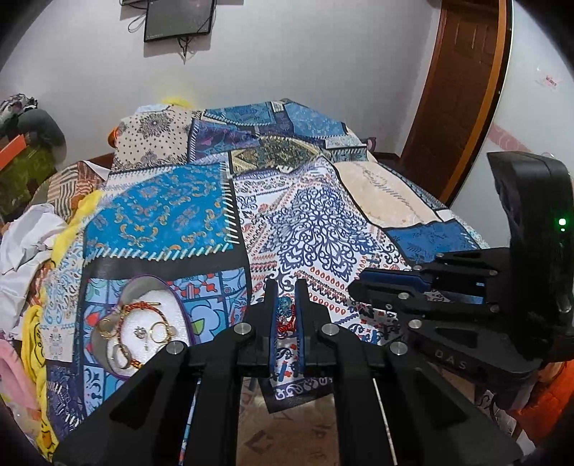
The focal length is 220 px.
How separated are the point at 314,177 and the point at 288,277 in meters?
0.17

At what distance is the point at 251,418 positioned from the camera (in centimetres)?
9.7

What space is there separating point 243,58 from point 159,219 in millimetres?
1330

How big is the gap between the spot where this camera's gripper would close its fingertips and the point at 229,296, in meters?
0.10

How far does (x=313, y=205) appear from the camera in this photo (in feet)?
0.81

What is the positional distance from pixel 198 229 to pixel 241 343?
21.3cm

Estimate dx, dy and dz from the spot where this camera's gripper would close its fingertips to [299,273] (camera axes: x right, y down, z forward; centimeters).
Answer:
(1.0, 0.1, 5.4)

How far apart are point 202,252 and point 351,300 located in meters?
0.17

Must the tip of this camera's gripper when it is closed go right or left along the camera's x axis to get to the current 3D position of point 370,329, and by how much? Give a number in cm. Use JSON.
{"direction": "right", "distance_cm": 6.4}

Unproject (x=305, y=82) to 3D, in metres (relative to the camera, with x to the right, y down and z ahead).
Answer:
(0.125, -1.050, 1.304)

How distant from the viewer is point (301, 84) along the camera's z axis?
130.7cm

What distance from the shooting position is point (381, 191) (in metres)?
0.35

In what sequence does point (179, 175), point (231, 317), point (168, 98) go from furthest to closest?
point (168, 98), point (179, 175), point (231, 317)

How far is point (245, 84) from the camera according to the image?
1181mm

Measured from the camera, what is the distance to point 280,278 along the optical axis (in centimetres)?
18.1

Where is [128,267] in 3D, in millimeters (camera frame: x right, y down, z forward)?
(-179, 41, 197)

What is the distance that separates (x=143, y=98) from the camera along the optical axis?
3.184 feet

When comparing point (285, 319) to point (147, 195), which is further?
point (147, 195)

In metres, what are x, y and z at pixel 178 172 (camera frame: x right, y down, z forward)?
(-0.204, -0.109, 0.365)

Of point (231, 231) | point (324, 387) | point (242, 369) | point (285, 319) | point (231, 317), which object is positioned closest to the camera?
point (242, 369)

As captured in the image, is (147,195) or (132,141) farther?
(132,141)

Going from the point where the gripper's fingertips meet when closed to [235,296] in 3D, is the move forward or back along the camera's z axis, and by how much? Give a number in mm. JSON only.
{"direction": "forward", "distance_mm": 71}

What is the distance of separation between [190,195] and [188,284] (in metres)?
0.14

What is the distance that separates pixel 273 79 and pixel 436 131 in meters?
1.46

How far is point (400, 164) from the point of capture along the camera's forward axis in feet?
6.72

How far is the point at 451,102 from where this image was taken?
4.045 ft

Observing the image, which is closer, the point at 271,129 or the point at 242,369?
the point at 242,369
